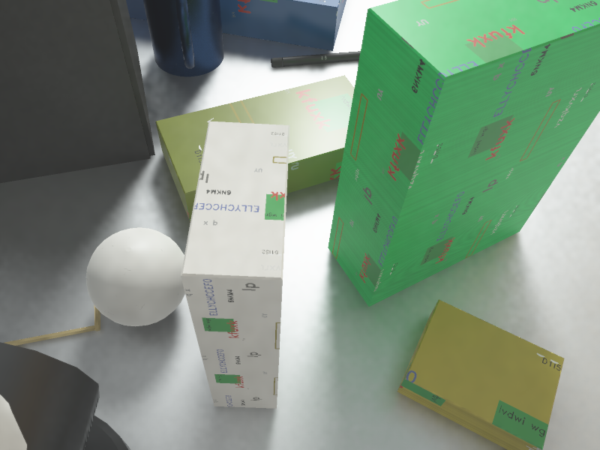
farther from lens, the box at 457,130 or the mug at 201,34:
the mug
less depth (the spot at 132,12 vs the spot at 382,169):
the spot at 382,169
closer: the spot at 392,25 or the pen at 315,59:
the spot at 392,25
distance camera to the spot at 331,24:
549 millimetres
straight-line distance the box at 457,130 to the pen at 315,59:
326 millimetres
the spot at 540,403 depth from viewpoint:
324 millimetres
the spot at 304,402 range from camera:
343 millimetres
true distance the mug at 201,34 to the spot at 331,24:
139 millimetres
